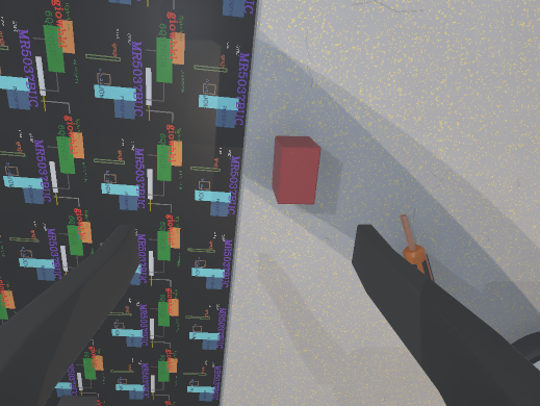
Input: I'm trying to figure out if the screwdriver at [415, 251] or the block at [296, 170] is closer to the camera. Which?
Output: the block
Input: Estimate the distance between the camera and point [505, 0]. (Unit: millimetres)
Output: 240 mm
Input: From where this photo was taken, how far away is point [499, 263], in millimetres?
Output: 327 mm
Input: Is point [277, 247] out past 100 mm from the camera?
Output: yes
